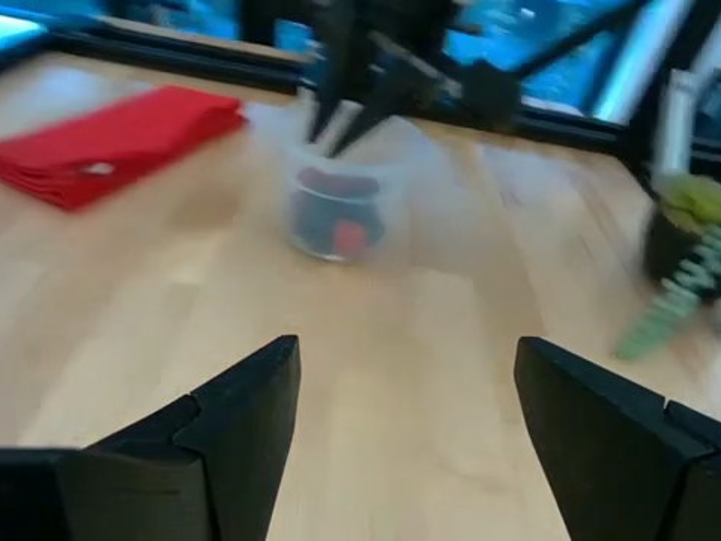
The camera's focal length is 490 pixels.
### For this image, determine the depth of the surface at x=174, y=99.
488 mm

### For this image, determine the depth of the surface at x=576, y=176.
550 mm

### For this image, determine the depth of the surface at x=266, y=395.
84 mm

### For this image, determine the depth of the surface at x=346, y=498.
224 mm

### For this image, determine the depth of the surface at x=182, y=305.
299 mm

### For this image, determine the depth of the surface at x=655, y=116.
572 mm

